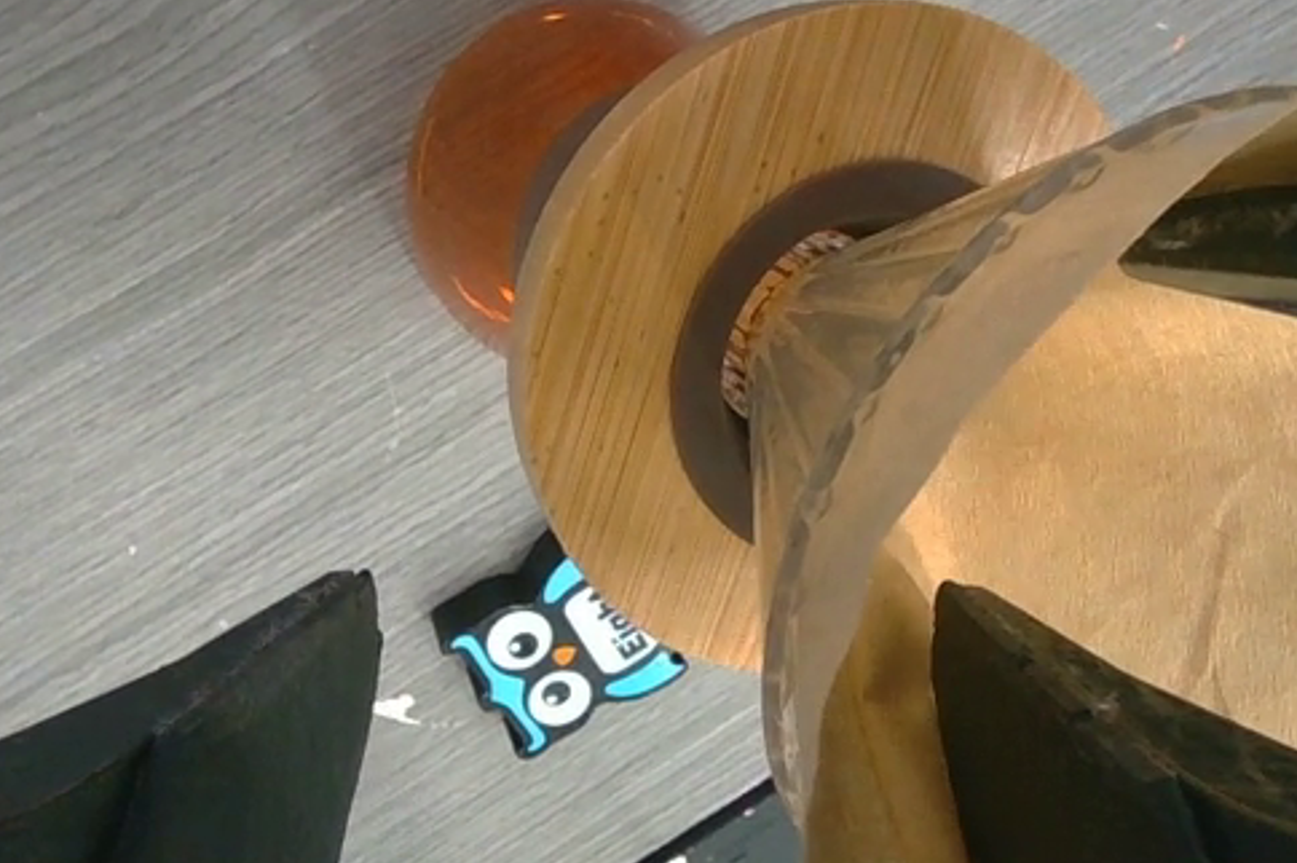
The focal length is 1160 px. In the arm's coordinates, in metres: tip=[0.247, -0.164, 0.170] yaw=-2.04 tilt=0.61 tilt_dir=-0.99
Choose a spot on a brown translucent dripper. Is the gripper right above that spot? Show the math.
Brown translucent dripper: at (564, 54)
Spot straight below the gripper: (613, 546)
Gap right in the picture ≈ 0.028 m (measured parallel to the ground, though from here the point appears left of the landing spot)
Gap up in the picture ≈ 0.064 m
Picture right, in the arm's axes = (cos(yaw), sin(yaw)) = (cos(-2.04), sin(-2.04)) = (-0.452, -0.892)
Picture up, in the arm's axes = (-sin(yaw), cos(yaw)) = (0.892, -0.452)
Move = gap right × picture right + gap up × picture up = 0.028 × (-0.452, -0.892) + 0.064 × (0.892, -0.452) = (0.044, -0.054) m
Target = tip + move = (0.247, -0.164) + (0.044, -0.054) = (0.291, -0.218) m
Distance to move = √(0.044² + (-0.054)²) = 0.070 m
Lined up (within 0.02 m)? 0.070 ≥ 0.02, so no
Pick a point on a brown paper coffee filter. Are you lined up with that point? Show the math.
Brown paper coffee filter: at (1250, 497)
Spot straight below the gripper: (613, 546)
Gap right in the picture ≈ 0.079 m
Gap up in the picture ≈ 0.010 m
Picture right, in the arm's axes = (cos(yaw), sin(yaw)) = (cos(-2.04), sin(-2.04)) = (-0.452, -0.892)
Picture up, in the arm's axes = (-sin(yaw), cos(yaw)) = (0.892, -0.452)
Move = gap right × picture right + gap up × picture up = 0.079 × (-0.452, -0.892) + 0.010 × (0.892, -0.452) = (-0.027, -0.075) m
Target = tip + move = (0.247, -0.164) + (-0.027, -0.075) = (0.220, -0.239) m
Distance to move = √((-0.027)² + (-0.075)²) = 0.080 m
Lined up (within 0.02 m)? 0.080 ≥ 0.02, so no
